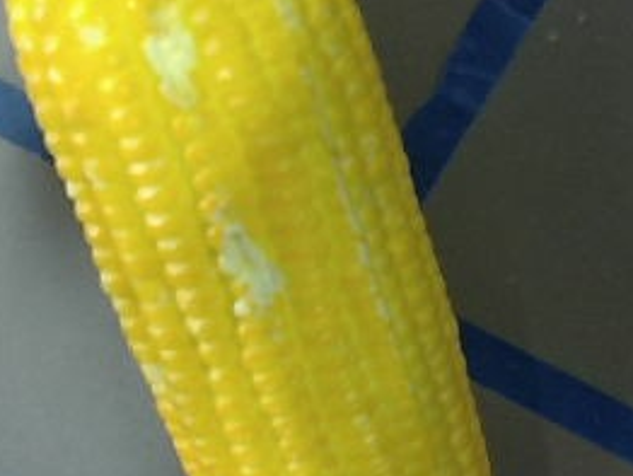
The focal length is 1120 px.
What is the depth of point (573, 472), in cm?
21.4
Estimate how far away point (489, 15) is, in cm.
19.4
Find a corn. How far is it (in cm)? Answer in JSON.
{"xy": [196, 64], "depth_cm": 14.9}
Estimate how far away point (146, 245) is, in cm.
15.7
